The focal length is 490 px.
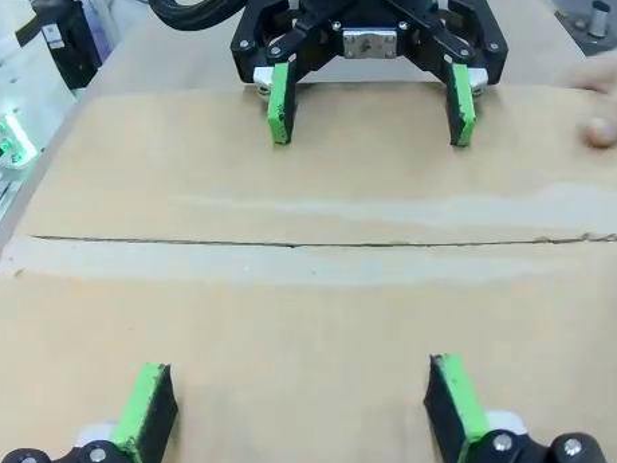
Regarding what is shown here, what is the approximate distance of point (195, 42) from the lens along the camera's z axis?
55.7cm

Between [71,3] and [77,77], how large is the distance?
1.173 feet

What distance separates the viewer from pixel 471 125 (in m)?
0.223

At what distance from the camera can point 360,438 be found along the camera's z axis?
13.3 cm

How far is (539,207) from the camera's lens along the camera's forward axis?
18.8 cm

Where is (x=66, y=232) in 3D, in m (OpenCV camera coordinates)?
(-0.105, 0.001, 0.192)

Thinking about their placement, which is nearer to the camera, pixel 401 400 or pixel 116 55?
pixel 401 400

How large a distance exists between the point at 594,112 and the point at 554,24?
39.6 cm

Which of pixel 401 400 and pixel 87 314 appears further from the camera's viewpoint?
pixel 87 314

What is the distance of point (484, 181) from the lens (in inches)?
8.72

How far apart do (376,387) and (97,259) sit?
118 millimetres

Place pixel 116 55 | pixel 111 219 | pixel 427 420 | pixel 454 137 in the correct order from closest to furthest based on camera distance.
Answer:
pixel 427 420 < pixel 111 219 < pixel 454 137 < pixel 116 55

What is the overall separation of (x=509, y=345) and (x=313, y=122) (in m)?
0.158

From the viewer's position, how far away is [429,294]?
0.537 feet

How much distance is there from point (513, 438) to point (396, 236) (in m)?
0.118

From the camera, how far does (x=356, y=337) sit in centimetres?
15.5

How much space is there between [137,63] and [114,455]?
1.738 feet

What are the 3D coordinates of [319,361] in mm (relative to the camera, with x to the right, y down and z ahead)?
(4, 41, 150)

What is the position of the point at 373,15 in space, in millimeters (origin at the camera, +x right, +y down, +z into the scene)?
(39, -123, 258)

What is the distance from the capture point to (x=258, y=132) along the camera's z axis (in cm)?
25.5

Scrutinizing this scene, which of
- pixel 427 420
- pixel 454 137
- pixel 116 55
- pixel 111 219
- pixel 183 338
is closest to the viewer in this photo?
pixel 427 420

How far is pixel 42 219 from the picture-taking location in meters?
0.200

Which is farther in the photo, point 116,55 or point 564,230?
point 116,55
